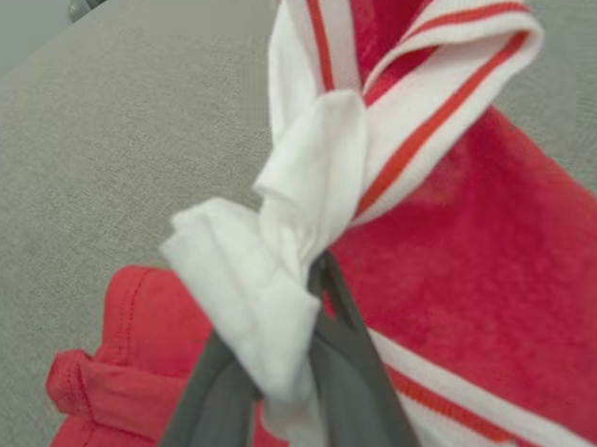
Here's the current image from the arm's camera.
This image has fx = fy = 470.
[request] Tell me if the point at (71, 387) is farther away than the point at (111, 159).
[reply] no
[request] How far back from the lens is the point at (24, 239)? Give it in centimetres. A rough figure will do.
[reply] 31
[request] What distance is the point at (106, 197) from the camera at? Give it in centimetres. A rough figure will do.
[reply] 31
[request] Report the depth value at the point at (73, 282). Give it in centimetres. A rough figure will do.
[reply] 28
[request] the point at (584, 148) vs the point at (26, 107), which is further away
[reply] point at (26, 107)
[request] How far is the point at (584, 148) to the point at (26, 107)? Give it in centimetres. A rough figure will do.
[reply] 45
